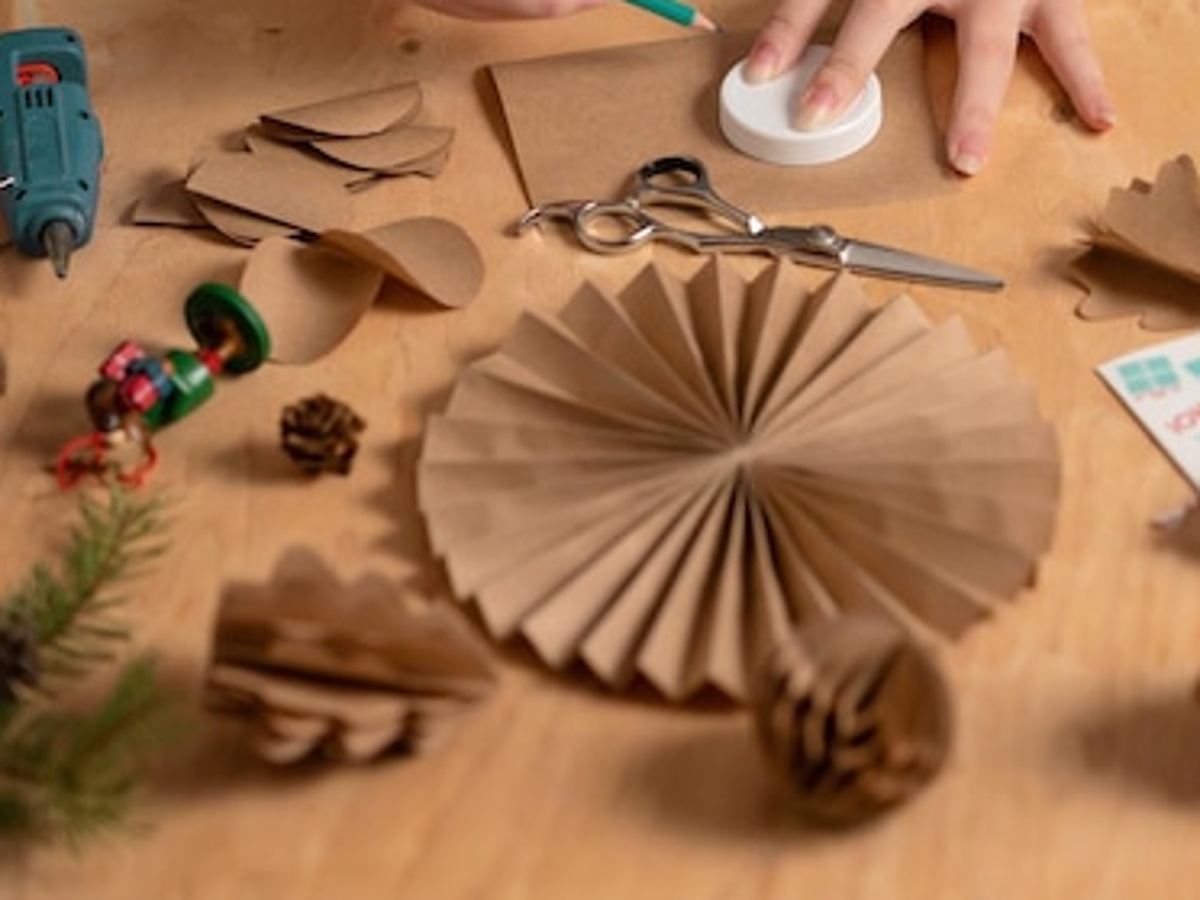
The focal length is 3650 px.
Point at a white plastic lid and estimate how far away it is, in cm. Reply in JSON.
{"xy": [775, 117], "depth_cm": 135.5}
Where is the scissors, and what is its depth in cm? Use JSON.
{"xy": [730, 227], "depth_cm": 131.9}
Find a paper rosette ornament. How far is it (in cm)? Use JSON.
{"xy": [733, 472], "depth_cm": 119.2}
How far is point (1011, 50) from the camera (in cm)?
138.8
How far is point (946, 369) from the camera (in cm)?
123.2
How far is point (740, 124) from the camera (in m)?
1.351
